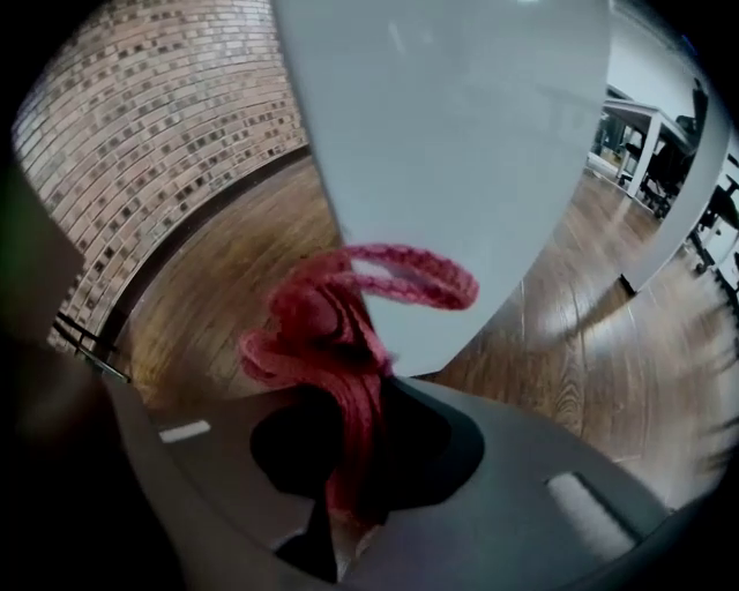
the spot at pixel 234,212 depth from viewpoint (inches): 24.4
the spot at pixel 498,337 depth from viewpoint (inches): 7.0
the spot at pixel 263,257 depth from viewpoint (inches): 13.7
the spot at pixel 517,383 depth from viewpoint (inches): 5.6
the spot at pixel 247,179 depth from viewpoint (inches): 31.3
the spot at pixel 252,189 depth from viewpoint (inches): 32.1
